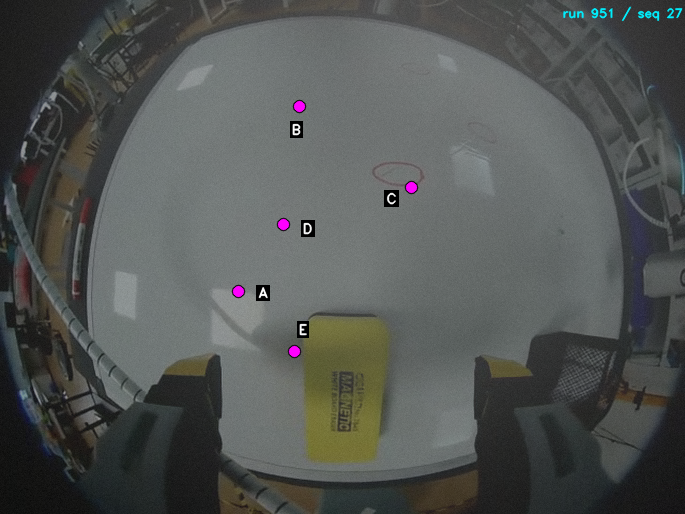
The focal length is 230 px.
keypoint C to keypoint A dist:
0.15 m.
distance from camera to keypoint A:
0.15 m.
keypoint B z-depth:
0.17 m.
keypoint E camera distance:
0.14 m.
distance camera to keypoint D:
0.15 m.
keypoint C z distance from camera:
0.16 m.
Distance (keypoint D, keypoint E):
0.09 m.
